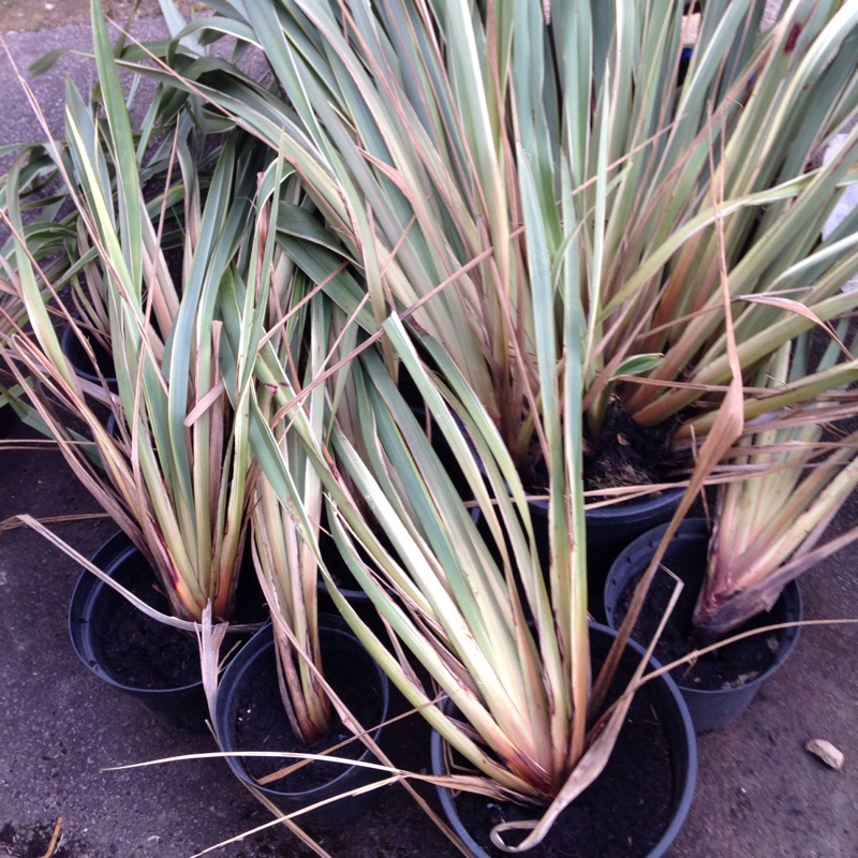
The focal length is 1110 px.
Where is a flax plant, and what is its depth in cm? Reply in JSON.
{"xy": [435, 533], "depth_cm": 105.3}
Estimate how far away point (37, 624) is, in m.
1.40
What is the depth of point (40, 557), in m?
1.46
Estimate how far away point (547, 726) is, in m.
0.99
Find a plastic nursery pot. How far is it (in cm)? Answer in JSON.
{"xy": [693, 577], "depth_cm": 120.8}
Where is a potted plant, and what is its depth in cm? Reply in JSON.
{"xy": [299, 642], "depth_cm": 107.6}
